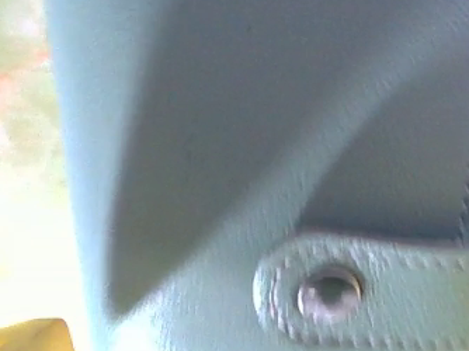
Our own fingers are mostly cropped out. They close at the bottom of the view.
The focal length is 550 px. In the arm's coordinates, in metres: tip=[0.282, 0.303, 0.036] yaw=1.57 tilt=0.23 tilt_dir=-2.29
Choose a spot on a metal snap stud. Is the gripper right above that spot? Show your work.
Metal snap stud: at (330, 294)
Spot straight below the gripper: (314, 339)
Error right in the image: about 0.004 m
Error up in the image: about 0.014 m
Image right, in the arm's axes = (cos(yaw), sin(yaw)) = (cos(1.57), sin(1.57)) = (0.001, 1.000)
Image up, in the arm's axes = (-sin(yaw), cos(yaw)) = (-1.000, 0.001)
Move = error right * image right + error up * image up = 0.004 * (0.001, 1.000) + 0.014 * (-1.000, 0.001) = (-0.014, 0.004) m
Target = tip + move = (0.282, 0.303) + (-0.014, 0.004) = (0.268, 0.307) m
Distance to move = sqrt((-0.014)^2 + 0.004^2) = 0.015 m
Lined up (within 0.02 m)? 0.015 < 0.02, so yes
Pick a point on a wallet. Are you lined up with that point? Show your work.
Wallet: at (280, 104)
Spot straight below the gripper: (314, 339)
Error right in the image: about -0.004 m
Error up in the image: about 0.042 m
Image right, in the arm's axes = (cos(yaw), sin(yaw)) = (cos(1.57), sin(1.57)) = (0.001, 1.000)
Image up, in the arm's axes = (-sin(yaw), cos(yaw)) = (-1.000, 0.001)
Move = error right * image right + error up * image up = -0.004 * (0.001, 1.000) + 0.042 * (-1.000, 0.001) = (-0.042, -0.004) m
Target = tip + move = (0.282, 0.303) + (-0.042, -0.004) = (0.240, 0.299) m
Distance to move = sqrt((-0.042)^2 + (-0.004)^2) = 0.042 m
Lined up (within 0.02 m)? 0.042 >= 0.02, so no
